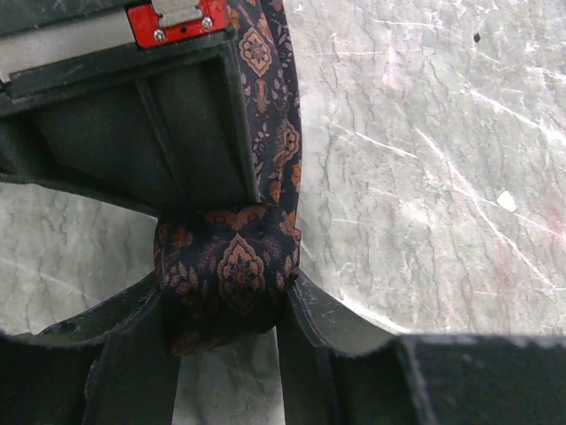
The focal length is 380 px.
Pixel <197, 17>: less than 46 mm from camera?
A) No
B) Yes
A)
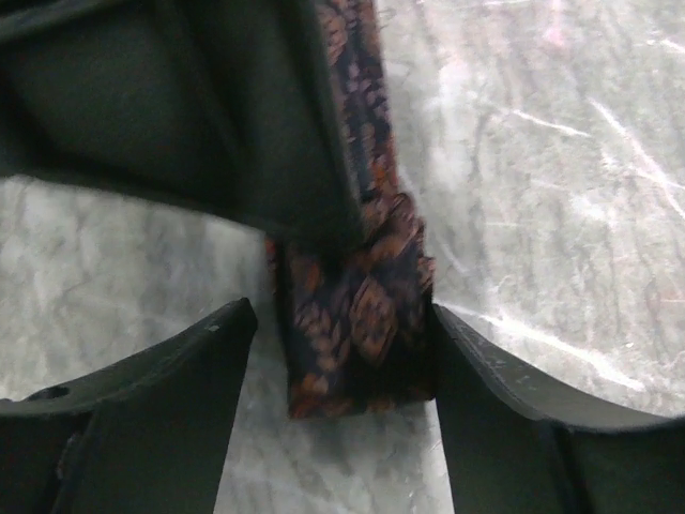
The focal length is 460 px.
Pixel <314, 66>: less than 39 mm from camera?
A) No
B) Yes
A)
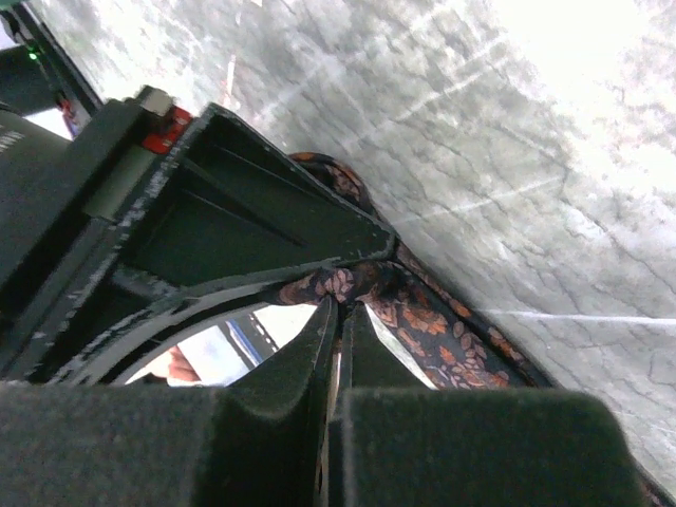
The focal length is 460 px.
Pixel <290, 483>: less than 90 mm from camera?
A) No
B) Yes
B)
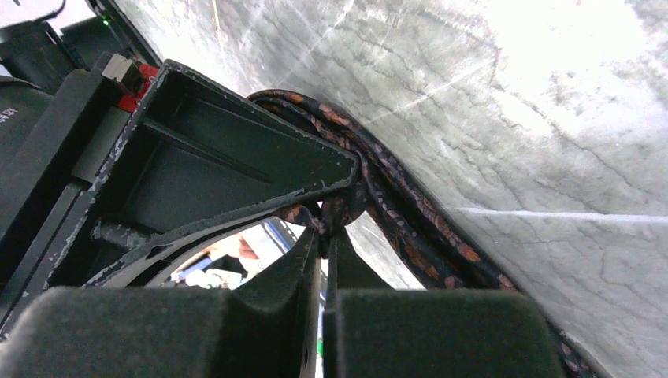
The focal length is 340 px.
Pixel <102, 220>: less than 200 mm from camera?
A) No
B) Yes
B)
